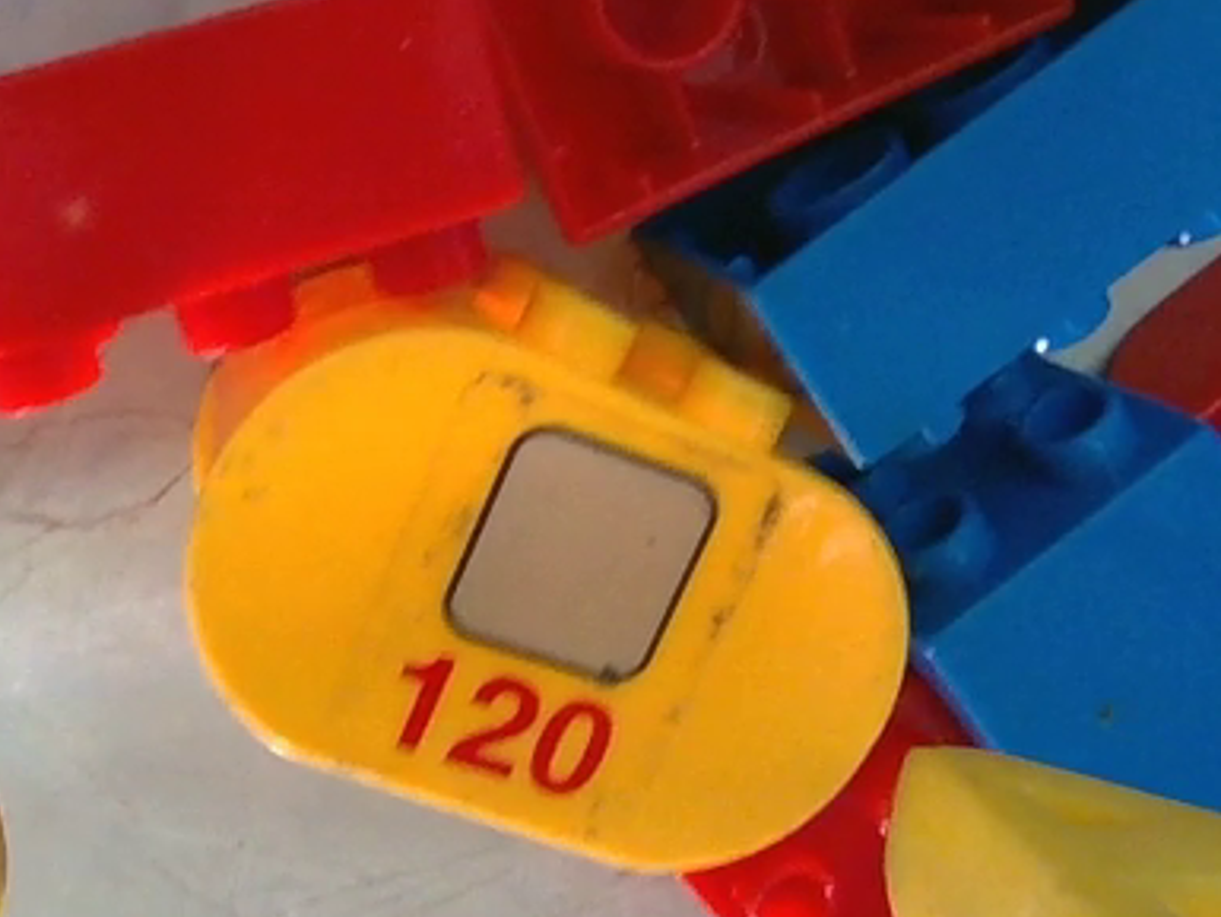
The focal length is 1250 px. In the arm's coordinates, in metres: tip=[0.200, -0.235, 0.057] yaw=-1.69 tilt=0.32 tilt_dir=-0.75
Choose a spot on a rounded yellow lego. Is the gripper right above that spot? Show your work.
Rounded yellow lego: at (512, 579)
Spot straight below the gripper: (422, 755)
Gap right in the image: about 0.007 m
Gap up in the image: about 0.015 m
Image right, in the arm's axes = (cos(yaw), sin(yaw)) = (cos(-1.69), sin(-1.69)) = (-0.119, -0.993)
Image up, in the arm's axes = (-sin(yaw), cos(yaw)) = (0.993, -0.119)
Move = gap right * image right + gap up * image up = 0.007 * (-0.119, -0.993) + 0.015 * (0.993, -0.119) = (0.014, -0.009) m
Target = tip + move = (0.200, -0.235) + (0.014, -0.009) = (0.214, -0.244) m
Distance to move = sqrt(0.014^2 + (-0.009)^2) = 0.017 m
Lined up (within 0.02 m)? 0.017 < 0.02, so yes
